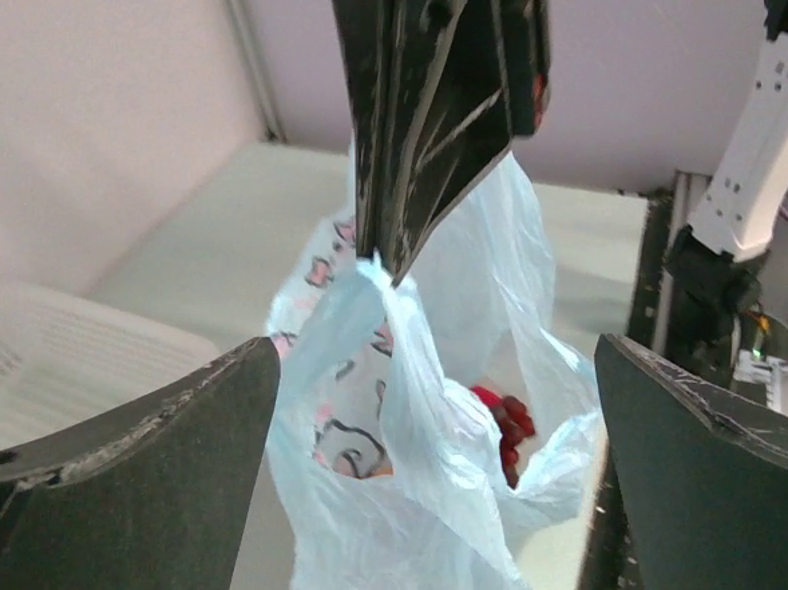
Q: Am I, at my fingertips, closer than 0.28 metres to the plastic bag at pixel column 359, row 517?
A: yes
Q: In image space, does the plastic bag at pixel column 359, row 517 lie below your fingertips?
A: yes
